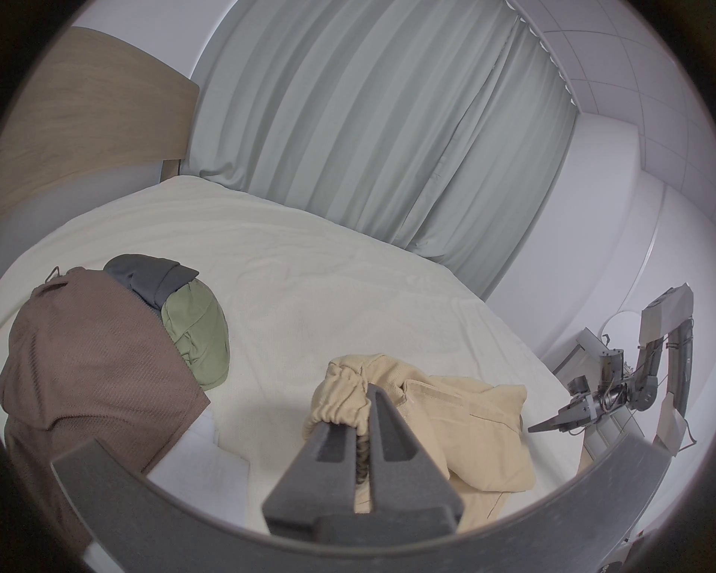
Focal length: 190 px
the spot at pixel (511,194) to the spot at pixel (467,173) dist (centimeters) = 57.6
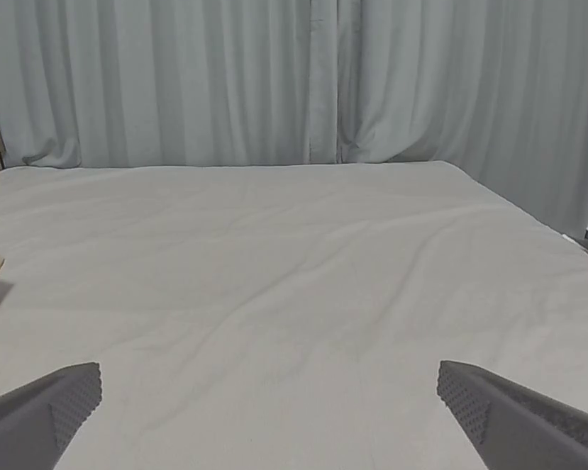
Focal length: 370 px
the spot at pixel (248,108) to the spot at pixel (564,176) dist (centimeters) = 146.3
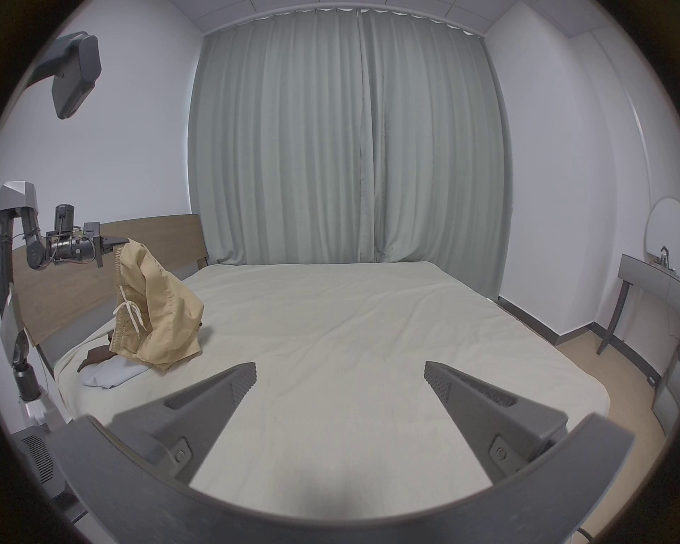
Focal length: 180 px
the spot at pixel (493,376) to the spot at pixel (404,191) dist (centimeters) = 128.7
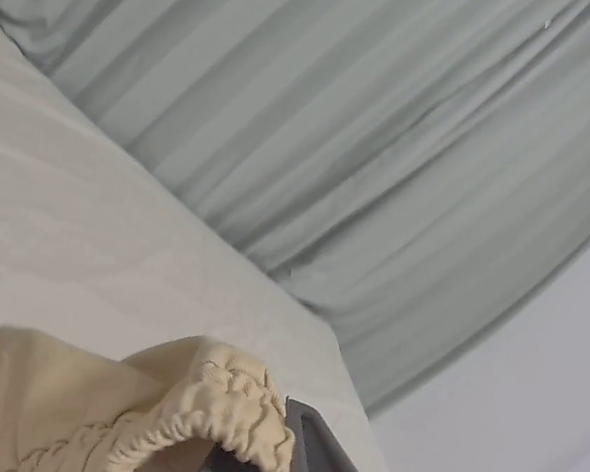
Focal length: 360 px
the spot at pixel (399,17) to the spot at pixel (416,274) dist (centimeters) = 108.7
